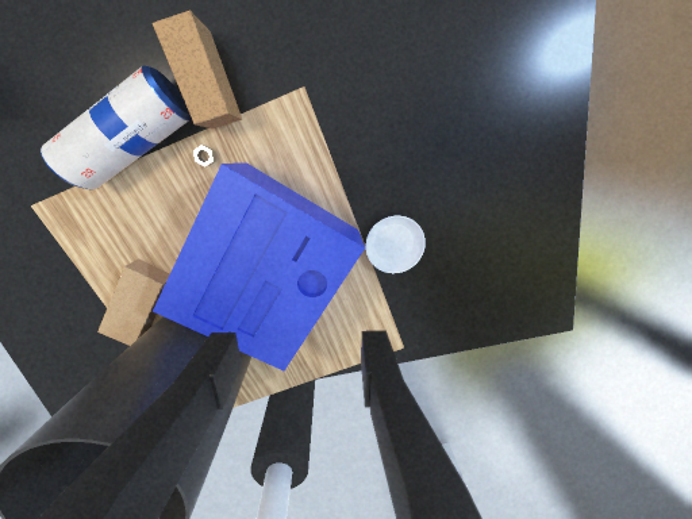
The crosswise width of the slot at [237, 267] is 33 millimeters.
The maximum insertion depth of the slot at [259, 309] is 4 millimeters.
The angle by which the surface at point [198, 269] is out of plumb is 90°.
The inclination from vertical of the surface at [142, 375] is 1°.
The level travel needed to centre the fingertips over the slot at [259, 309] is 103 millimeters.
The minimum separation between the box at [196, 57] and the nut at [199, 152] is 19 millimeters.
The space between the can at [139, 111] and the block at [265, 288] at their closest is 61 millimeters.
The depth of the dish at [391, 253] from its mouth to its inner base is 10 millimeters.
